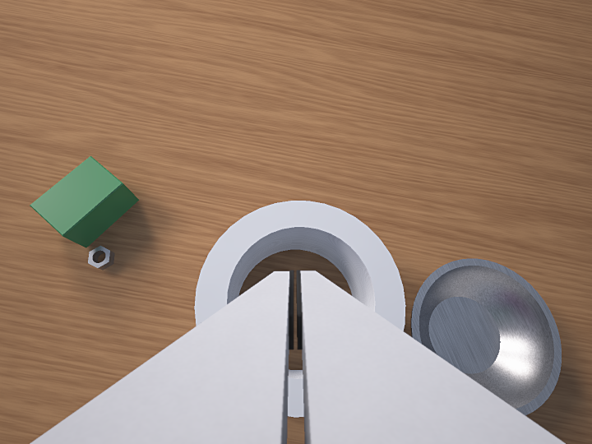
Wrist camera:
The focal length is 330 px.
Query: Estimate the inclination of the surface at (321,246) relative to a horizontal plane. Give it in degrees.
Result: approx. 90 degrees
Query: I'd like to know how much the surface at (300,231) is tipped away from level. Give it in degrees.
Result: approx. 90 degrees
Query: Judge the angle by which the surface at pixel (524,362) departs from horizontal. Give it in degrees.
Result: approx. 52 degrees
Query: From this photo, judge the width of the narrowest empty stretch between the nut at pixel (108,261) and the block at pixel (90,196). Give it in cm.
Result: approx. 0.7 cm
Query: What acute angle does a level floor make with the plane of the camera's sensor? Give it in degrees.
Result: approx. 20 degrees
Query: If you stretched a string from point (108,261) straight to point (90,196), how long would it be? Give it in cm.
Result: approx. 4.1 cm
